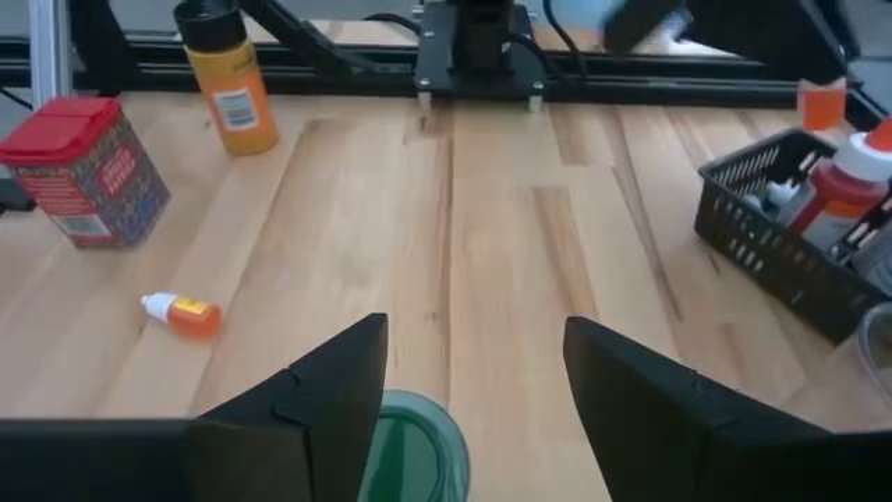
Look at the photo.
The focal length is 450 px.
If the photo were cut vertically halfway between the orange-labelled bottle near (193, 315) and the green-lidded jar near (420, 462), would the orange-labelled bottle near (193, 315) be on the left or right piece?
left
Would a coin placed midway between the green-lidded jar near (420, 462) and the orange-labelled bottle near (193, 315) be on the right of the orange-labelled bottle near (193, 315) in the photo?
yes
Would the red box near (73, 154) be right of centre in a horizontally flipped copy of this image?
yes
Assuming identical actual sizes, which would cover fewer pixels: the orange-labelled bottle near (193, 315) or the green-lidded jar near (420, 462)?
the orange-labelled bottle
